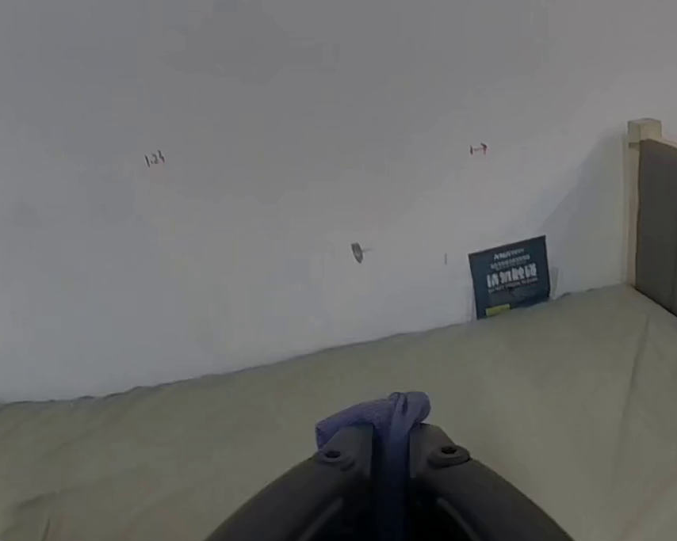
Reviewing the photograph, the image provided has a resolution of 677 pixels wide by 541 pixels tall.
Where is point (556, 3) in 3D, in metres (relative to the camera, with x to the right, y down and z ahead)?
(0.404, -0.506, 0.680)

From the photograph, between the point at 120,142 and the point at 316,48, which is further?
the point at 120,142

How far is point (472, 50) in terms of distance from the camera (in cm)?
72.7

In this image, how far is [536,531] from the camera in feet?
0.204

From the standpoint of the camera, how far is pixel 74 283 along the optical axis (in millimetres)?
911

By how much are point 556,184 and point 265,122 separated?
589 millimetres

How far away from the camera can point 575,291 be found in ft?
3.080

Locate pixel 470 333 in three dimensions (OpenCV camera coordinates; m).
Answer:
(0.259, 0.126, 0.858)

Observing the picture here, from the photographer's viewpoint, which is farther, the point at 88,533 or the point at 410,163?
the point at 410,163

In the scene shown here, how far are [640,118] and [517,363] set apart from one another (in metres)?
0.588

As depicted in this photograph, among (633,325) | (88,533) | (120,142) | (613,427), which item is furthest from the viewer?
(120,142)

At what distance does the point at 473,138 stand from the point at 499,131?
5.5 cm

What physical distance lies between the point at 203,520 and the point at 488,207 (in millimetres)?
758

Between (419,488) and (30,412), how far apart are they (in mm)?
1214

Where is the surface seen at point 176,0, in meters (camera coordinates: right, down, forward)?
(-0.305, -0.475, 0.683)

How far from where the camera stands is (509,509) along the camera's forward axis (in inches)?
2.72

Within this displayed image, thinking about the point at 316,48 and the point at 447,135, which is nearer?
the point at 316,48

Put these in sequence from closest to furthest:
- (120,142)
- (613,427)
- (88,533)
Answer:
(613,427)
(88,533)
(120,142)

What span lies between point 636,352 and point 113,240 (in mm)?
1011

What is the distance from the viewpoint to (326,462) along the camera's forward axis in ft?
0.307

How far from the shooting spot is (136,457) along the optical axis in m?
0.741

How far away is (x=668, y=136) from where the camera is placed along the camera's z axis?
0.784 metres

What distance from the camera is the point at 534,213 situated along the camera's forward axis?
0.862 meters
